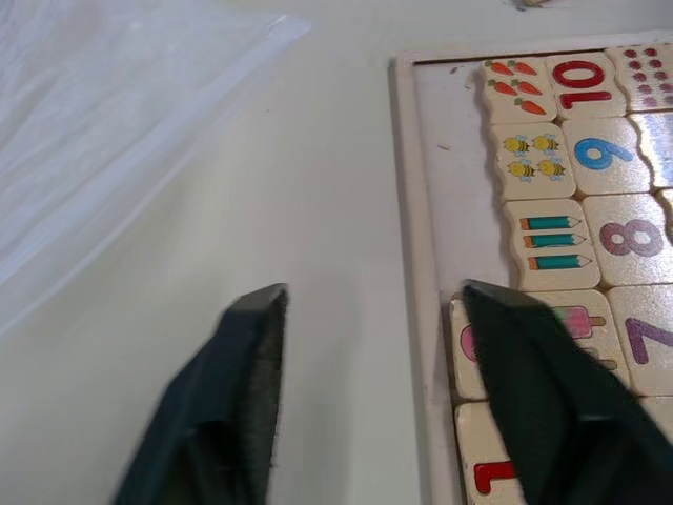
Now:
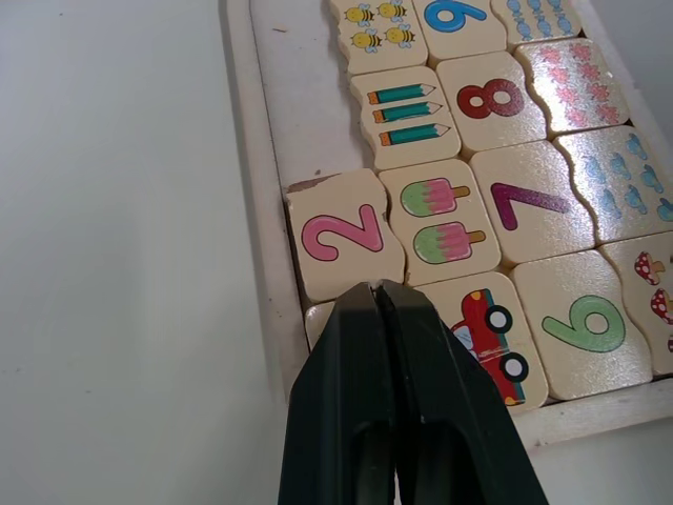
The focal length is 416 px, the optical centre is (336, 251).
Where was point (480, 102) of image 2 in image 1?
[620, 240]
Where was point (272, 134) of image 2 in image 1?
[434, 241]
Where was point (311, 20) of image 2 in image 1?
[472, 142]
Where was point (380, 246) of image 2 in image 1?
hidden
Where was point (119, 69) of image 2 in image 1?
[310, 166]
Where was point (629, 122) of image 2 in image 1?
out of view
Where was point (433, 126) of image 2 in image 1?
[576, 257]
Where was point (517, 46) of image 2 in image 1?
[660, 190]
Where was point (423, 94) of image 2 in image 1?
[569, 225]
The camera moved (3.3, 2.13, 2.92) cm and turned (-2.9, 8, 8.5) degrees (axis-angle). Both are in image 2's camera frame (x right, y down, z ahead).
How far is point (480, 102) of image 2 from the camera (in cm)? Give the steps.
In image 1: (620, 240)
Lens distortion: small
Without the rotation = (620, 240) rotated by (2.9, -8, -8.5) degrees = (537, 186)
Parallax in y = 186 − 102 = 84 px
Pixels from centre = 186 − 251 = -65 px
Depth = (focal length × move down − pixels from centre × move ahead) / parallax = (416 × 2.13 − (-65) × 2.92) / 84 = (886.08 − (-189.8)) / 84 = 1075.88 / 84 = 12.8 cm
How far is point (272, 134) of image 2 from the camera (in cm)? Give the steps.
In image 1: (434, 241)
Lens distortion: small
Without the rotation = (434, 241) rotated by (2.9, -8, -8.5) degrees = (371, 211)
Parallax in x = 371 − 272 = 99 px
Pixels from centre = 371 − 336 = 35 px
Depth = (focal length × move right − pixels from centre × move ahead) / parallax = (416 × 3.3 − 35 × 2.92) / 99 = (1372.8 − 102.2) / 99 = 1270.6 / 99 = 12.8 cm
